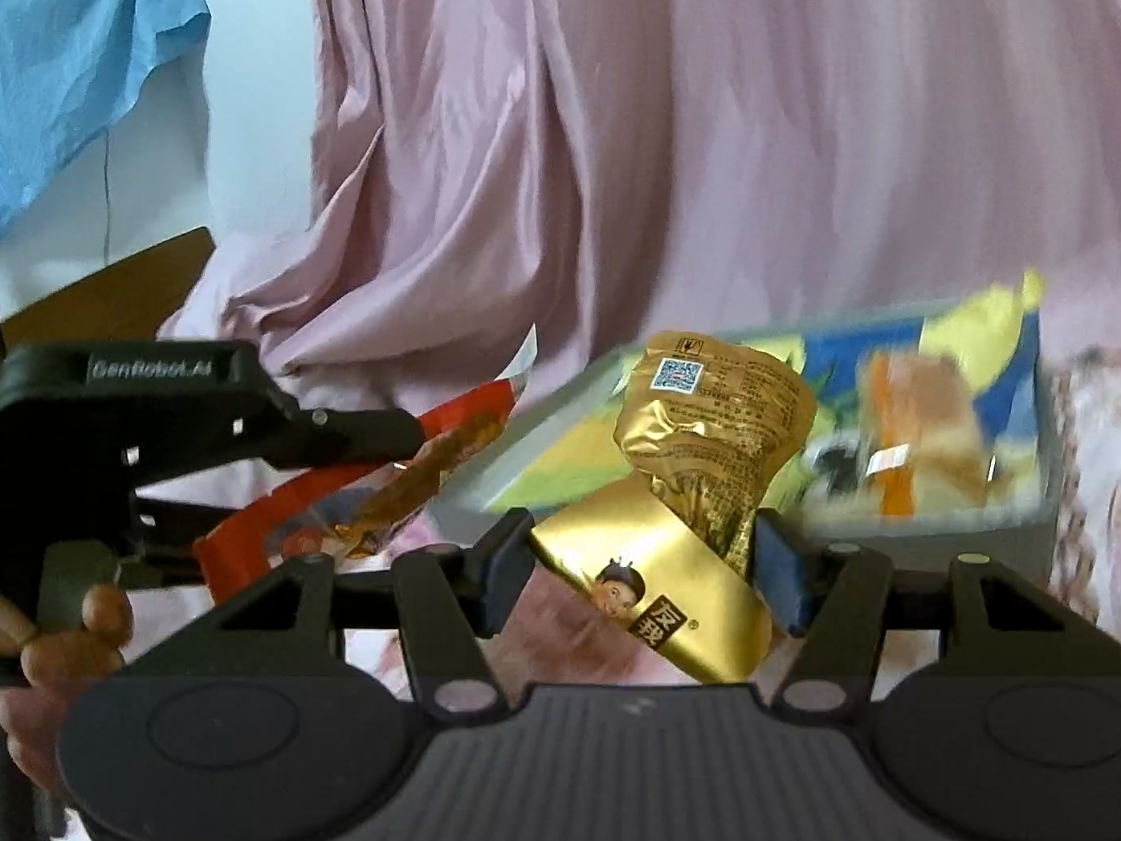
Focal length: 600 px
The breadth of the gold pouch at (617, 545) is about 2.5 cm.
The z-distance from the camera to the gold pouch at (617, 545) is 12.3 cm.
